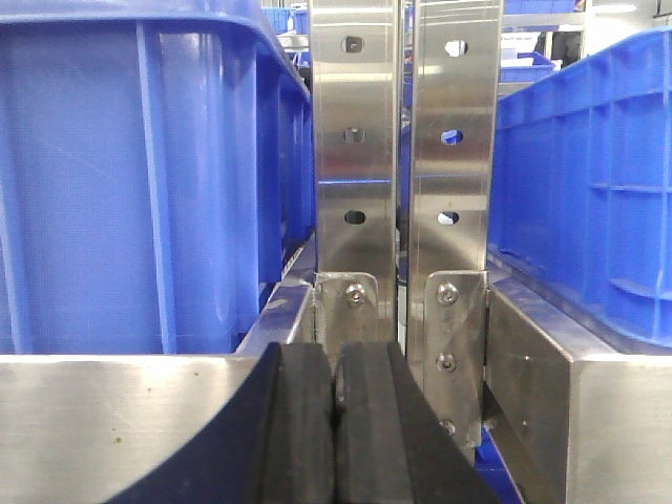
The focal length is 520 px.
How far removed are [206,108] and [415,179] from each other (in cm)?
13.5

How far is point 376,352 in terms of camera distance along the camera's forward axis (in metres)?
0.104

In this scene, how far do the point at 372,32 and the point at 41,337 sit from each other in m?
0.231

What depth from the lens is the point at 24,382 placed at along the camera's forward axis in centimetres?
22.3

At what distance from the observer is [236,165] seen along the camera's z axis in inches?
10.41

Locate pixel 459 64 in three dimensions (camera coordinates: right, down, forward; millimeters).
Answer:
(76, -94, 292)

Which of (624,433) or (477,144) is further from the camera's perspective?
(477,144)

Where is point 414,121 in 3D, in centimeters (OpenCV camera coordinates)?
(4.9, -6.0, 28.4)

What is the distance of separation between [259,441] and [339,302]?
25.2cm

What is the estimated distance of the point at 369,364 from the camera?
10.0 cm

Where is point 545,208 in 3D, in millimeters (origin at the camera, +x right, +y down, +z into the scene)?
(161, -17, 379)

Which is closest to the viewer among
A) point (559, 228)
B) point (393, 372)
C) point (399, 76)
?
point (393, 372)

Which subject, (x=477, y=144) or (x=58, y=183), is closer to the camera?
(x=58, y=183)

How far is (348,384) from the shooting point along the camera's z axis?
3.69 inches

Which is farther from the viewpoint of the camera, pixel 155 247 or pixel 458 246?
pixel 458 246

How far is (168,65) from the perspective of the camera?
22.8 cm

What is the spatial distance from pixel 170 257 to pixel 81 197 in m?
0.049

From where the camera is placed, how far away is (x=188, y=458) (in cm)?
7.3

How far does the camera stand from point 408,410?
0.284 feet

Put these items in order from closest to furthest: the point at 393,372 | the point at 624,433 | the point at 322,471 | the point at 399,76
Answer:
the point at 322,471 < the point at 393,372 < the point at 624,433 < the point at 399,76

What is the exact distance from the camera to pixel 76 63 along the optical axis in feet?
0.742

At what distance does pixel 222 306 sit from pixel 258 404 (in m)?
0.175

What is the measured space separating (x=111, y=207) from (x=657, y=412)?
0.257 m
